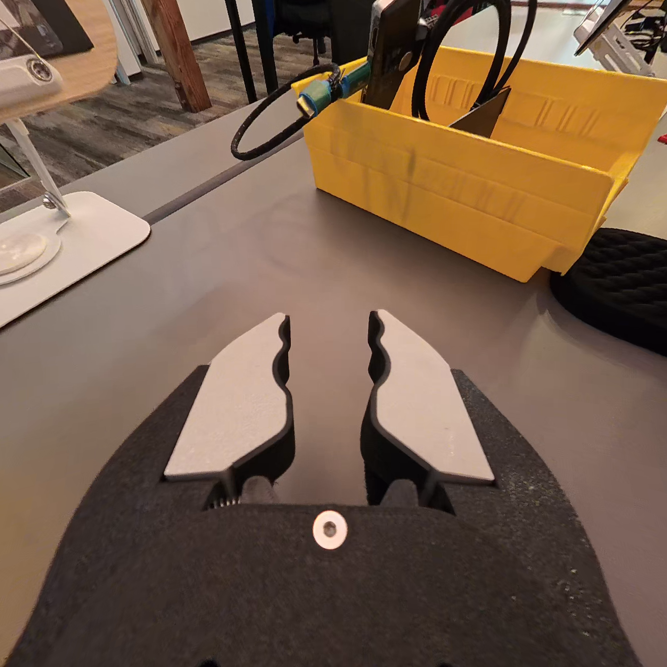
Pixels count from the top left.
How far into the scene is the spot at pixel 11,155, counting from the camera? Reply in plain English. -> The camera is 208.7 cm from the spot at pixel 11,155.
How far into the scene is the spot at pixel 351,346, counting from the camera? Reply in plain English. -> The camera is 22.3 cm from the spot at pixel 351,346.
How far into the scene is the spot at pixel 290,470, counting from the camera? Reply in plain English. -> The camera is 17.3 cm from the spot at pixel 290,470.
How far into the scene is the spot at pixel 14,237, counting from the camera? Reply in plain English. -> The camera is 29.3 cm from the spot at pixel 14,237.
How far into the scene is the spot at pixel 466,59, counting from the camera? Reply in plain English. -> The camera is 31.8 cm from the spot at pixel 466,59.
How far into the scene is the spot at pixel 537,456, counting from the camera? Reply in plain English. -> The camera is 6.6 cm from the spot at pixel 537,456.
